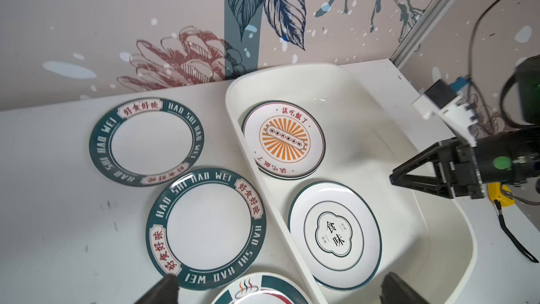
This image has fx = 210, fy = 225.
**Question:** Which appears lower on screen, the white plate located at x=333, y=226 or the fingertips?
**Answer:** the fingertips

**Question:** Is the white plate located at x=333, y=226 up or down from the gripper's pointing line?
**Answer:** down

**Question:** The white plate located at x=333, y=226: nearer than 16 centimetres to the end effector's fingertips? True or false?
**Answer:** false

